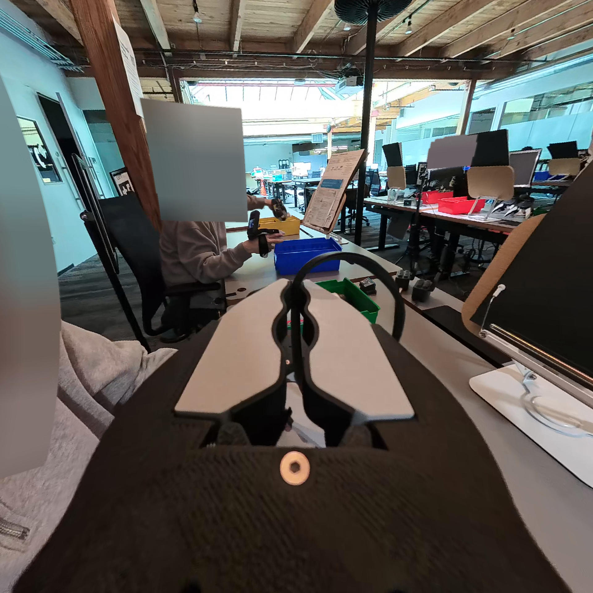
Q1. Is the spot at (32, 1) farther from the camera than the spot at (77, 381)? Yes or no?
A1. yes

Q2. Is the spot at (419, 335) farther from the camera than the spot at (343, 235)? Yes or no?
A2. no

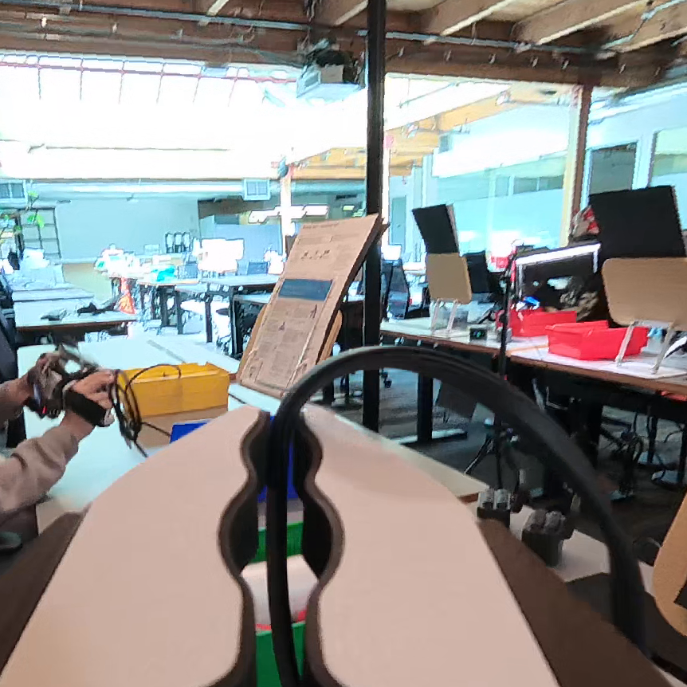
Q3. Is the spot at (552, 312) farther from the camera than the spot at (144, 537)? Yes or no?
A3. yes

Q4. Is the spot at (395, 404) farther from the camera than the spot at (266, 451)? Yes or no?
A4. yes

